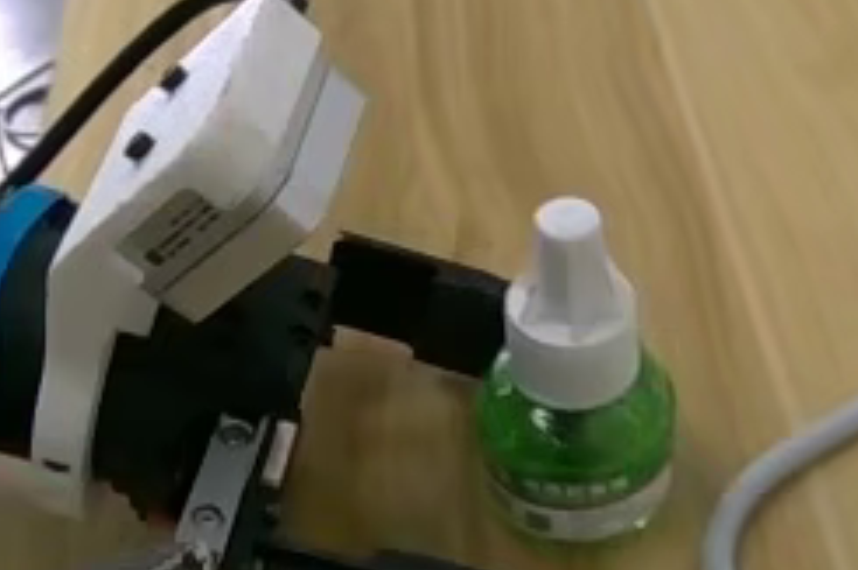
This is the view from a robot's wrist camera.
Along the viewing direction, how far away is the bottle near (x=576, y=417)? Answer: It's about 11.4 inches away.
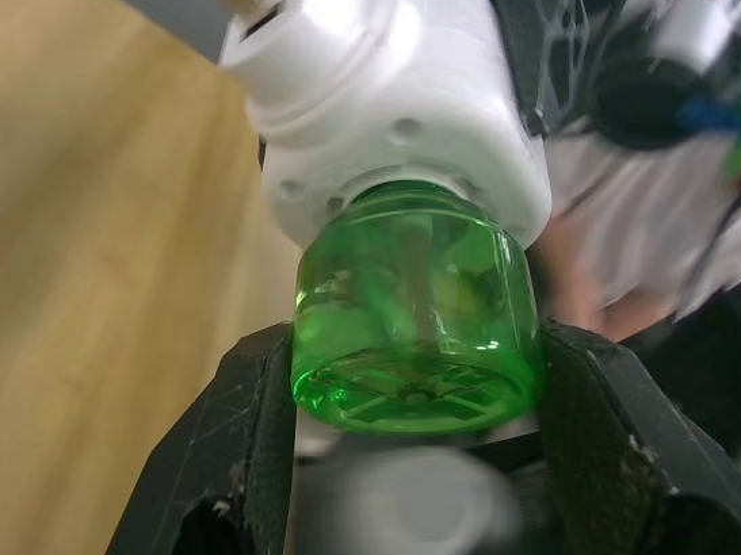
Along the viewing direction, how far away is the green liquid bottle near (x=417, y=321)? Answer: It's about 3.0 inches away.
